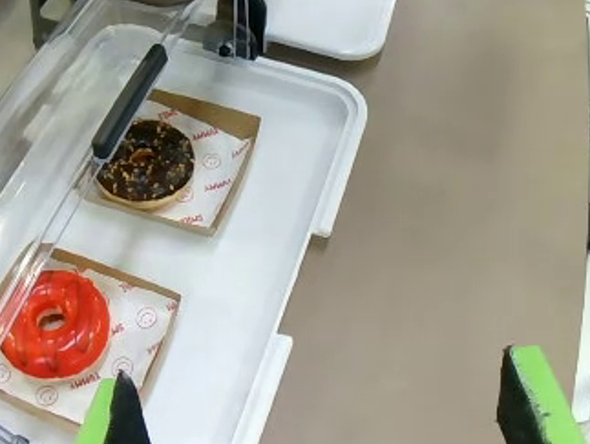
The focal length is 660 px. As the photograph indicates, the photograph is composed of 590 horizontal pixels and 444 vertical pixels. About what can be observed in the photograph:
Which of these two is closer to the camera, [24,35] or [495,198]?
[495,198]

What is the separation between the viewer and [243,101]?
676 mm

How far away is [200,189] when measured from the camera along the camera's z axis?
1.963 ft

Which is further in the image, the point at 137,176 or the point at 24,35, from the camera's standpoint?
the point at 24,35

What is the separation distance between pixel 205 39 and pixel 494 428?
0.491 metres

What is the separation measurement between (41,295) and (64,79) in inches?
9.93

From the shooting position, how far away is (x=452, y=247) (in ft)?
2.118

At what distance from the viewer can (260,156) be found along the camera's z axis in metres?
0.642

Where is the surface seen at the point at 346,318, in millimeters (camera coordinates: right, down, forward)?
(45, 85, 577)

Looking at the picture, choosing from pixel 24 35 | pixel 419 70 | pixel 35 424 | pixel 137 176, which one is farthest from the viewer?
pixel 24 35

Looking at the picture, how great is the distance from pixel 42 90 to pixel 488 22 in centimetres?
59.6

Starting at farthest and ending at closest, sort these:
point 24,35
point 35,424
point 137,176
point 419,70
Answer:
1. point 24,35
2. point 419,70
3. point 137,176
4. point 35,424

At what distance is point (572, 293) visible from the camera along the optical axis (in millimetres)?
644

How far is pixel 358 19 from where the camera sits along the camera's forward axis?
2.574 feet

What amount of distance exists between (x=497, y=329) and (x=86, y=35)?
1.689 feet

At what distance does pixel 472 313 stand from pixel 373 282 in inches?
3.95

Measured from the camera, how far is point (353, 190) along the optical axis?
2.153 feet

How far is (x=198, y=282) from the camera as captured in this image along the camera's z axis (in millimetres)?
555

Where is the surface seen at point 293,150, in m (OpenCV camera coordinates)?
(-0.001, -0.070, 0.655)

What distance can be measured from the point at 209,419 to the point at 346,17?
0.508m

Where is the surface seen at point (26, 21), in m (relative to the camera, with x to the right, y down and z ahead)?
(-0.832, -0.622, 1.879)

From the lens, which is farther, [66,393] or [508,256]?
[508,256]

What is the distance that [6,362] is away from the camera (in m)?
0.472
